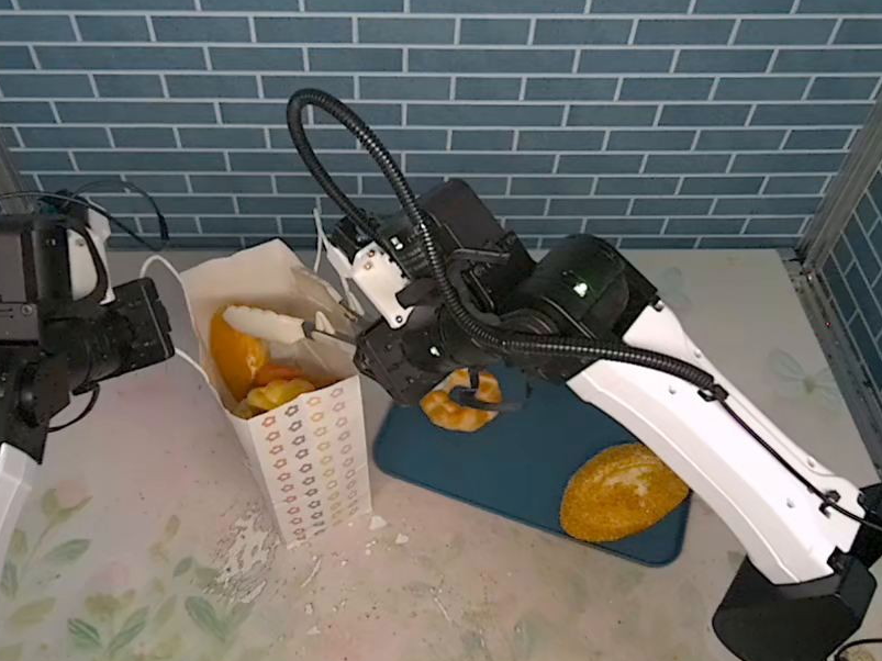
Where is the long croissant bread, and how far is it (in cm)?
(277, 392), 81.3 cm
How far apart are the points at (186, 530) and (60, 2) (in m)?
0.650
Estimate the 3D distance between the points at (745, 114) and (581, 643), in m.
0.726
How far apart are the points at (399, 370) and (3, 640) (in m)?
0.584
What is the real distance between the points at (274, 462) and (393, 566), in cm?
22.7
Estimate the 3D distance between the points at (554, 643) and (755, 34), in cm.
77.3
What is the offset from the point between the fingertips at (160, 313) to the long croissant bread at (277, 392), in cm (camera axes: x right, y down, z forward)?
9.2, 7.8, 8.7
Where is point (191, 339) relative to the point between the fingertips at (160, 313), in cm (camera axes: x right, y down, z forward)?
1.0, 2.5, 6.8
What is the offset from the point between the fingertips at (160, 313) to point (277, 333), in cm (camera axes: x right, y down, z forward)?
10.0, 1.8, 2.8
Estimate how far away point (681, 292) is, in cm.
120.8
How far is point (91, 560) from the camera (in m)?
0.931
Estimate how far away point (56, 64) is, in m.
1.041
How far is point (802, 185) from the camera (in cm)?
119.7
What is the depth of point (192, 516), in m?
0.969
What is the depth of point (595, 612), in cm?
89.7
